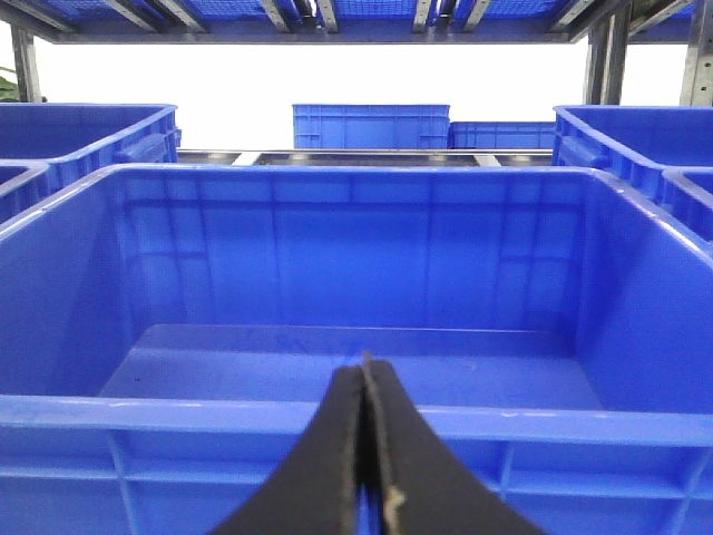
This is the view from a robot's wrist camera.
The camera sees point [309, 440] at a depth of 8 cm.
